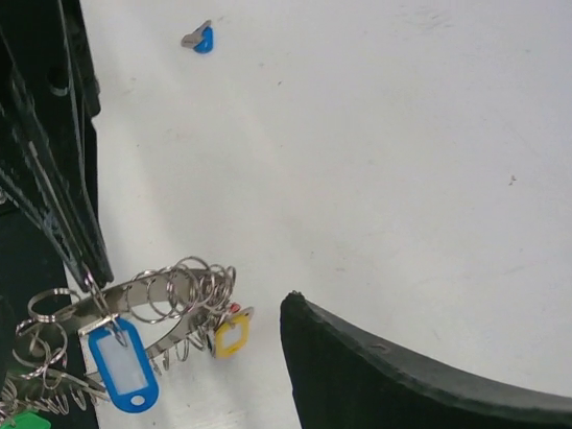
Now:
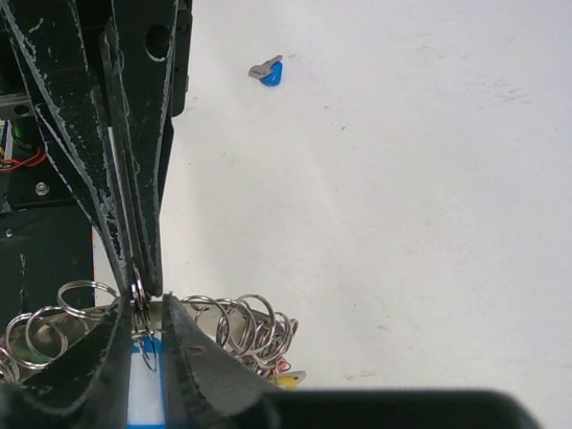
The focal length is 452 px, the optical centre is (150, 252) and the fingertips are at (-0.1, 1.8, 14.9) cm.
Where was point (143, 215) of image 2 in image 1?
[82, 221]
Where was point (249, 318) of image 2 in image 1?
[191, 277]
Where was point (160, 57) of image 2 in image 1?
[64, 89]
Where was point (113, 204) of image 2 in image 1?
[54, 217]
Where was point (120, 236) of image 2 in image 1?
[66, 242]
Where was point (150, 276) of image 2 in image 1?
[99, 268]
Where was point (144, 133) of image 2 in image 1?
[65, 154]
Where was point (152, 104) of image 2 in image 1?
[67, 131]
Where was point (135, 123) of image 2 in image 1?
[56, 148]
